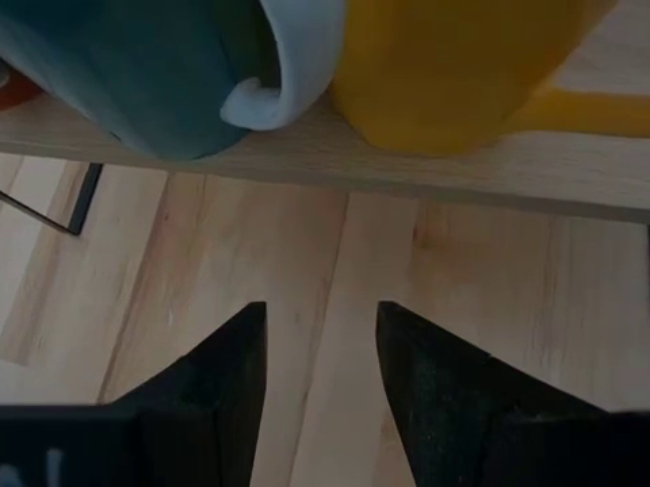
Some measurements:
Exchanging the blue mug at (150, 68) with the orange mug at (461, 68), does the orange mug at (461, 68) travel toward the image's right or left side?
Left.
If you widened the canvas to add room next to the blue mug at (150, 68) on the side away from the orange mug at (461, 68), which edge would you extend, left or right?
Left.
